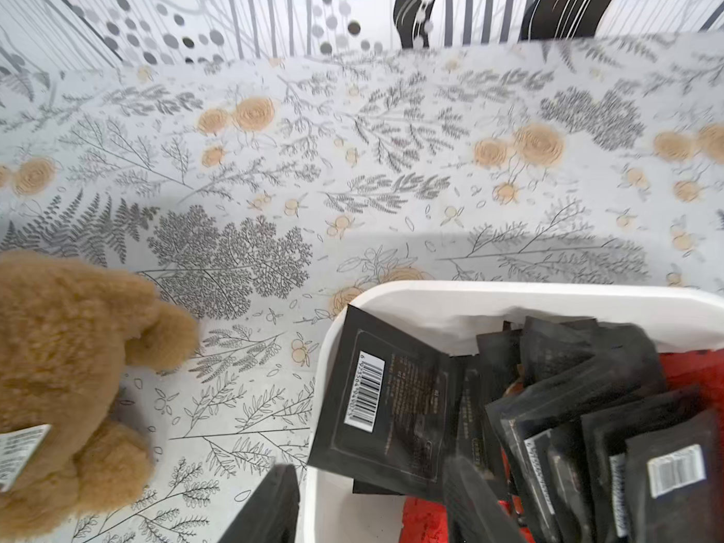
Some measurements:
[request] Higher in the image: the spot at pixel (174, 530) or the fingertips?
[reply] The fingertips.
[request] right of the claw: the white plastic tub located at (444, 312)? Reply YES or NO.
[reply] YES.
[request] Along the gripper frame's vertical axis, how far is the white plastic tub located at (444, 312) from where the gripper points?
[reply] 30 mm down.
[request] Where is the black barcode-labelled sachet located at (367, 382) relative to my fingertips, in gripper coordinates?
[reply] 2 mm right, then 43 mm down, then 83 mm forward.
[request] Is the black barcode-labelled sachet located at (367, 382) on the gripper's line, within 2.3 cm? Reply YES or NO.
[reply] NO.
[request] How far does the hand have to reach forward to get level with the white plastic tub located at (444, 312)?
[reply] About 128 mm.
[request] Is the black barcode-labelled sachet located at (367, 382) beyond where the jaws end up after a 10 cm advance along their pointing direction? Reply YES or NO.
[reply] NO.
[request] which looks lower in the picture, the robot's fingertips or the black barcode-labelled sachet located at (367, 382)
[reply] The robot's fingertips.
